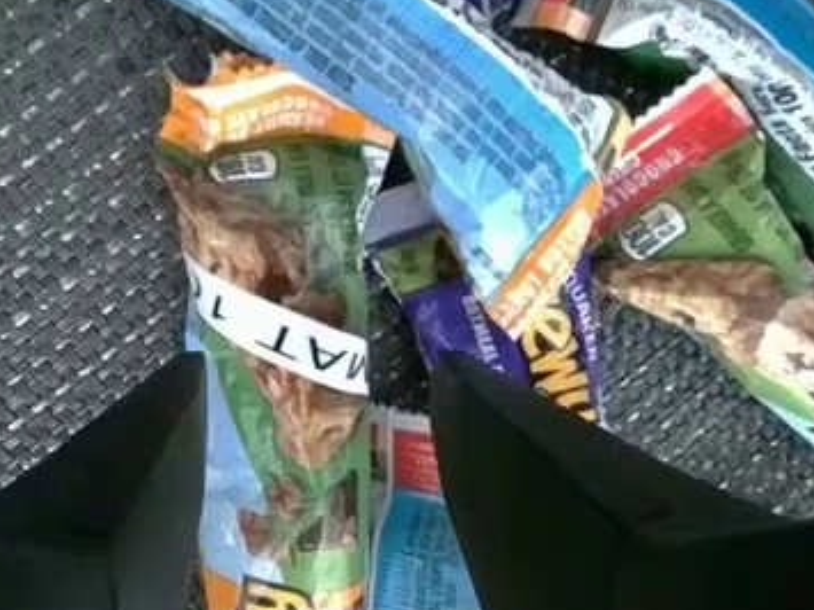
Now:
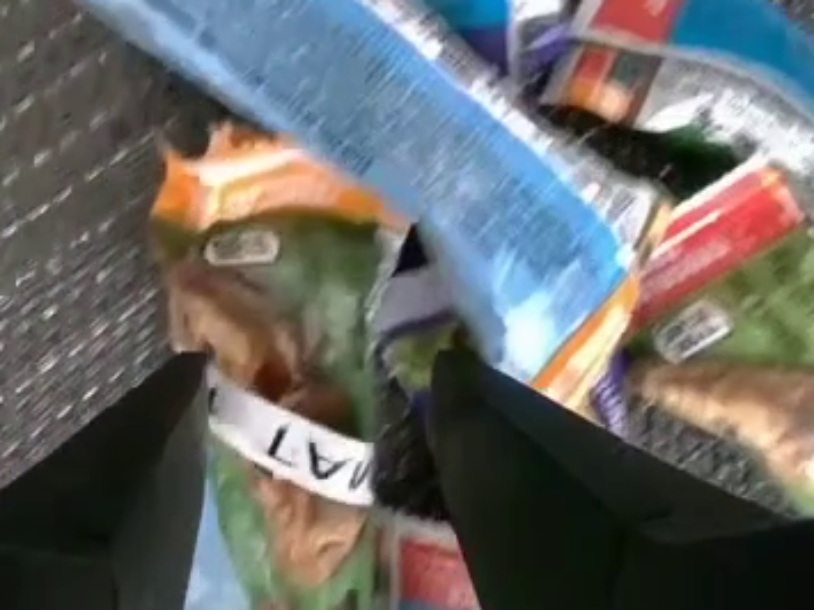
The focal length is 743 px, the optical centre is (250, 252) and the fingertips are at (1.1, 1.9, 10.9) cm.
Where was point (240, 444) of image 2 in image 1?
[247, 343]
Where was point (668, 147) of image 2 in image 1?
[630, 63]
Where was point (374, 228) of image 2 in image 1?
[362, 146]
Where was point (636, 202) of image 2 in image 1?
[597, 110]
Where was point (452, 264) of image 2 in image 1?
[431, 171]
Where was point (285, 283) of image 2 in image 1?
[283, 197]
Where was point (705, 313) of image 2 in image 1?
[664, 213]
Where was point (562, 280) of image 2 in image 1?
[530, 182]
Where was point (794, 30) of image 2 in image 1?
out of view
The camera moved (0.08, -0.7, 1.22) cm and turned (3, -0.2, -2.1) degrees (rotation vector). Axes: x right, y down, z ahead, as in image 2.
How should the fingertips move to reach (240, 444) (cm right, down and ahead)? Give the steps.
Match in image 1: (247, 343)
Lens distortion: small
Without the rotation = (247, 343) rotated by (-3, 0.2, 2.1) degrees = (246, 383)
Shift in y = 383 - 444 = -61 px
Pixels from centre = 383 - 252 = 131 px
Depth = (focal length * move down - pixels from centre * move ahead) / shift = (743 * (-0.7) - 131 * 1.22) / (-61) = (-520.1 - 159.82) / (-61) = -679.92 / (-61) = 11.1 cm
Right of the camera = (x - centre x) * depth / focal length = (240 - 250) * 11.1 / 743 = -0.1 cm
Down from the camera = (y - centre y) * depth / focal length = (444 - 252) * 11.1 / 743 = 2.9 cm
Offset = (right, down, depth) - fingertips = (-0.1, 2.9, 11.1) - (1.1, 1.9, 10.9) = (-1.2, 1.0, 0.2) cm
Is that point where the fingertips would close? maybe
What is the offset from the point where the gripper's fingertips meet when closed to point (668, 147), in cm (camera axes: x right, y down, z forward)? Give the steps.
Match in image 1: (630, 63)
Lens distortion: small
Without the rotation = (630, 63) rotated by (-3, 0.2, 2.1) degrees = (635, 117)
Shift in x = 635 - 668 = -33 px
Pixels from centre = 635 - 250 = 385 px
Depth = (focal length * move right - pixels from centre * move ahead) / shift = (743 * 0.08 - 385 * 1.22) / (-33) = (59.44 - 469.7) / (-33) = -410.26 / (-33) = 12.4 cm
Right of the camera = (x - centre x) * depth / focal length = (668 - 250) * 12.4 / 743 = 7.0 cm
Down from the camera = (y - centre y) * depth / focal length = (147 - 252) * 12.4 / 743 = -1.8 cm
Offset = (right, down, depth) - fingertips = (7.0, -1.8, 12.4) - (1.1, 1.9, 10.9) = (5.9, -3.7, 1.5) cm
Is that point where the fingertips would close? no
